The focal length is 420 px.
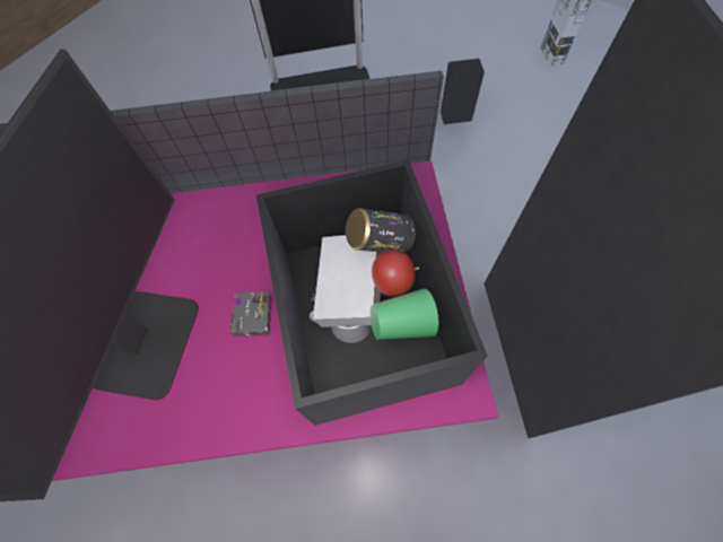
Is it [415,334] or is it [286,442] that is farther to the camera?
[286,442]

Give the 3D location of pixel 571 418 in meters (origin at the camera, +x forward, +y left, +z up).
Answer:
(1.244, -0.615, -0.433)

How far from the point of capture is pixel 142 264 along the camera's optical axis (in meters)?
0.844

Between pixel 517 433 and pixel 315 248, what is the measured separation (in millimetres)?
1166

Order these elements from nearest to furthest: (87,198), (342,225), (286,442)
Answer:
(87,198) → (286,442) → (342,225)

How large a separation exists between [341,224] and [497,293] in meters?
1.022

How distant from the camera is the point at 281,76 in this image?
8.392ft

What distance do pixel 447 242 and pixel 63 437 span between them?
2.701ft

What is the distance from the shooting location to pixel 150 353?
884 millimetres

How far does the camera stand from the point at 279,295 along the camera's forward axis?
0.702 metres

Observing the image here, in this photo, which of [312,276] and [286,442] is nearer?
[286,442]

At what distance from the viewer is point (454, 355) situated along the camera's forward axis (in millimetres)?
793

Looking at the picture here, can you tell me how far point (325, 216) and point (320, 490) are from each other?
1.145 metres

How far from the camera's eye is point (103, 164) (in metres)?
0.703

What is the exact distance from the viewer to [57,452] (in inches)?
27.05

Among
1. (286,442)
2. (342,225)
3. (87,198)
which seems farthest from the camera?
(342,225)

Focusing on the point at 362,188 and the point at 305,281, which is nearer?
the point at 362,188

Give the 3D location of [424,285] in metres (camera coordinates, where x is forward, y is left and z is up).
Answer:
(0.903, -0.134, -0.030)

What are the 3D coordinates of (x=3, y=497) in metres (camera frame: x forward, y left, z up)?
(0.601, 0.507, -0.321)

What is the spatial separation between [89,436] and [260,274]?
0.455 meters

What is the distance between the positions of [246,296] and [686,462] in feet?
5.608

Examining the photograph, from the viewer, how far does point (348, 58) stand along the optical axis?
8.554 feet

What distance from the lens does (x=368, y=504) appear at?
5.047 ft
